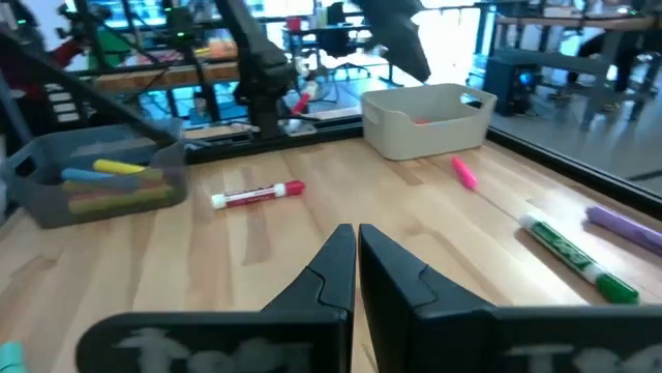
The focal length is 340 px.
**Give me the depth of pixel [194, 73].
[A] 0.647 m
[B] 1.417 m**
B

**Find the distance between pixel [23, 297] and the camera.
[A] 0.816 m
[B] 0.503 m
[C] 0.310 m**
C

**Next: pixel [560, 66] or pixel [470, 201], which is closer to the camera?
[A] pixel [470, 201]
[B] pixel [560, 66]**
A

**Pixel [540, 279] or pixel [596, 107]: which one is nearer the camera?
[A] pixel [540, 279]
[B] pixel [596, 107]**
A

**What's the distance from my viewpoint to pixel [52, 280]?
[A] 0.329 m
[B] 0.172 m**
A

